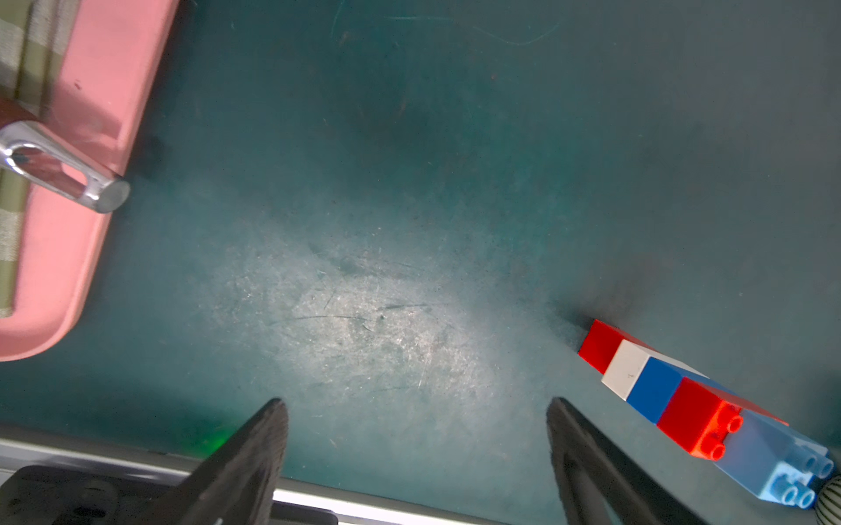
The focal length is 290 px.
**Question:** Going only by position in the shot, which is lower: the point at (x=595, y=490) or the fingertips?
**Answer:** The point at (x=595, y=490).

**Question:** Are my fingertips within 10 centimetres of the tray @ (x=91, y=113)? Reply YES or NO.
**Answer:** NO.

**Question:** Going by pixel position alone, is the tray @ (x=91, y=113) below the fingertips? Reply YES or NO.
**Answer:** NO.

